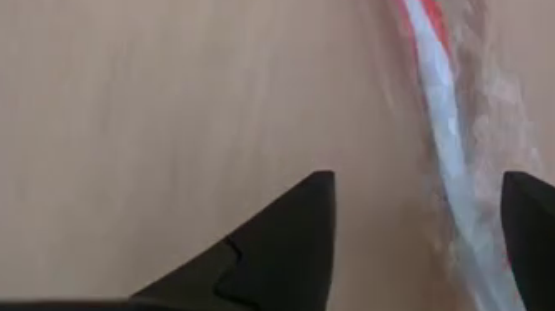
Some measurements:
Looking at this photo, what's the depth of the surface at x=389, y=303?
12.0cm

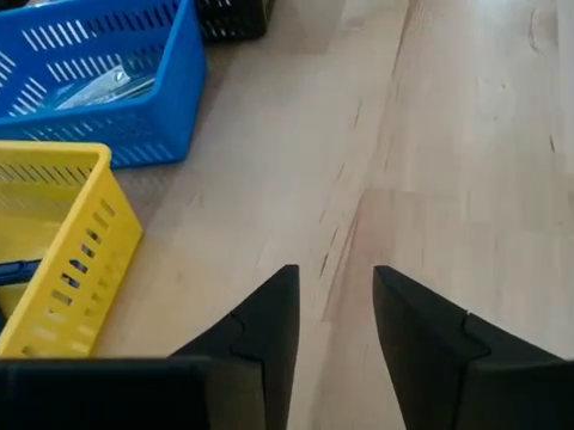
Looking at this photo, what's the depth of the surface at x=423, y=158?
19.9cm

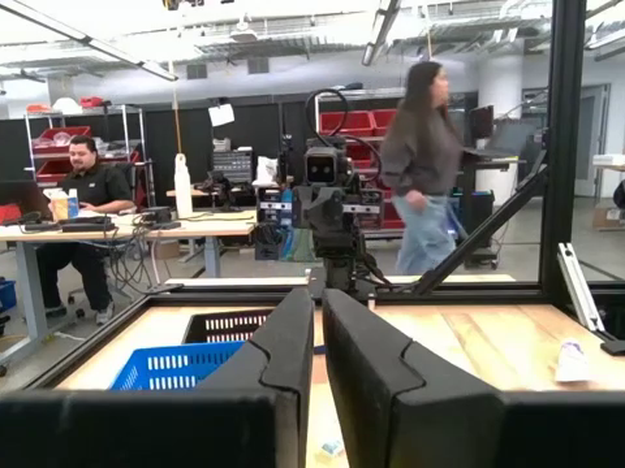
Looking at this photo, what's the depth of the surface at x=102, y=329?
64.4cm

